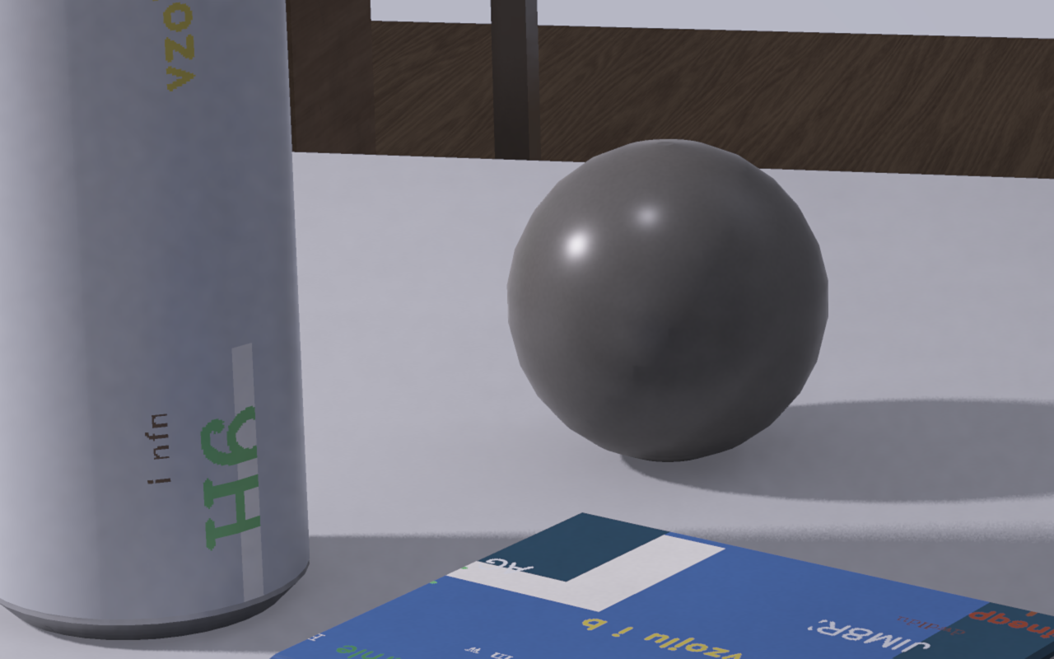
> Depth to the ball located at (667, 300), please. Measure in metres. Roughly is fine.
Close to 0.64 meters.
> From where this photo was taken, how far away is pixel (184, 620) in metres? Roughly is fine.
Maybe 0.59 meters.
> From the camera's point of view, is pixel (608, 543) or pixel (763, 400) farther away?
Pixel (763, 400) is further.
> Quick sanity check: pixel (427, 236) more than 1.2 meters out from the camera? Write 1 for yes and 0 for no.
0
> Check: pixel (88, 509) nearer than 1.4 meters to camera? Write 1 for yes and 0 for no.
1
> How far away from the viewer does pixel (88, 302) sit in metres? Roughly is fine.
I'd say 0.57 meters.
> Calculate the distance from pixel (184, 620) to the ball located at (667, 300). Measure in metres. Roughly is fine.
It's about 0.11 meters.
